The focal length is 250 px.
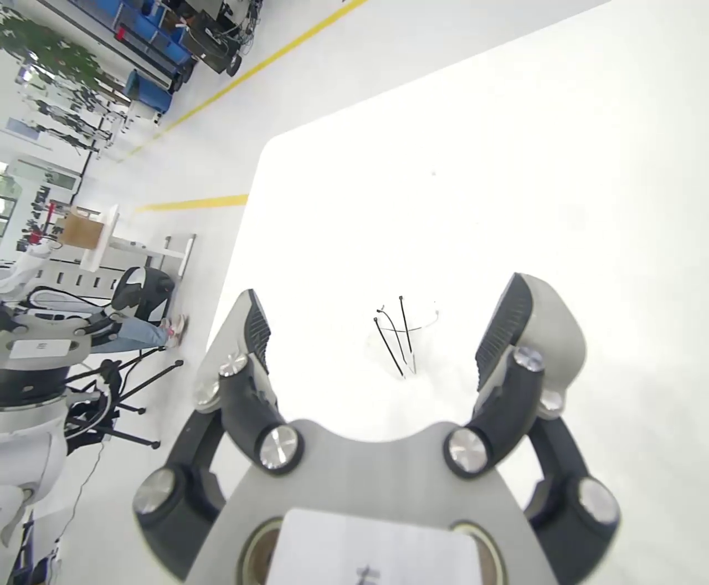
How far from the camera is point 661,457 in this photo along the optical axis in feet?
0.608

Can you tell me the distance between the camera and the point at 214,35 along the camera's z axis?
272.3 centimetres

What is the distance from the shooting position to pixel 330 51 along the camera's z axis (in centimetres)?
187.7

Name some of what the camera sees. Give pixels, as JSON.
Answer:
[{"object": "zip ties", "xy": [397, 336]}]

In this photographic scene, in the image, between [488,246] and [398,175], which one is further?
[398,175]

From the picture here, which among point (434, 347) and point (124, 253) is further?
point (124, 253)

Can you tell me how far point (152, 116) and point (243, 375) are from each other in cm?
605.9

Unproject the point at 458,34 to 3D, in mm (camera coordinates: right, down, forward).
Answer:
(418, -1208, 1250)

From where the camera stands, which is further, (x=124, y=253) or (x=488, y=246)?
(x=124, y=253)

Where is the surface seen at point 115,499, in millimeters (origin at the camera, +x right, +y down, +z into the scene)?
(-2292, 1989, 2151)

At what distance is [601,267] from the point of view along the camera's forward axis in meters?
0.229

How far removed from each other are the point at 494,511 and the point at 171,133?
5119 mm

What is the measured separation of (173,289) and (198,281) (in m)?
0.488

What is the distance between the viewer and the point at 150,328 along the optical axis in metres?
2.152

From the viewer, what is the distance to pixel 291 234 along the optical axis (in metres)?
0.513

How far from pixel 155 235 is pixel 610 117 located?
4108mm

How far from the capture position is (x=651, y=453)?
18.8 centimetres

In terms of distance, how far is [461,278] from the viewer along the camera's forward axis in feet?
0.982
